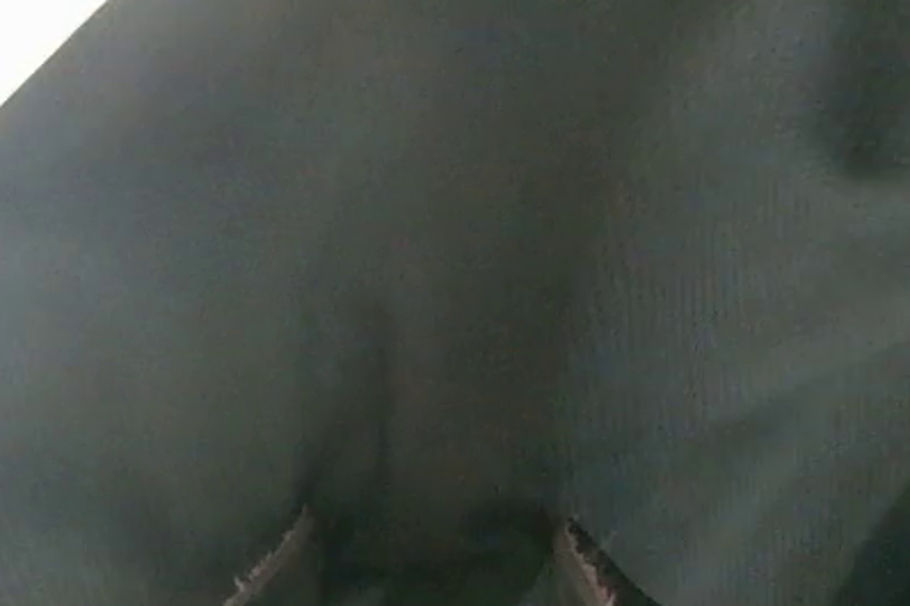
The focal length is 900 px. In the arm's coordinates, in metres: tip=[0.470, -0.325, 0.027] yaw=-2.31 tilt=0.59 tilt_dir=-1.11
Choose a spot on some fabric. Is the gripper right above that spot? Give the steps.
Fabric: at (725, 220)
Spot straight below the gripper: (427, 529)
Offset right in the image ~ 0.039 m
Offset up in the image ~ 0.052 m
Image right, in the arm's axes = (cos(yaw), sin(yaw)) = (cos(-2.31), sin(-2.31)) = (-0.674, -0.739)
Image up, in the arm's axes = (-sin(yaw), cos(yaw)) = (0.739, -0.674)
Move = offset right * image right + offset up * image up = 0.039 * (-0.674, -0.739) + 0.052 * (0.739, -0.674) = (0.012, -0.064) m
New position = tip + move = (0.470, -0.325) + (0.012, -0.064) = (0.482, -0.389) m
Distance to move = sqrt(0.012**2 + (-0.064)**2) = 0.065 m
Lined up (within 0.02 m)? 0.065 >= 0.02, so no
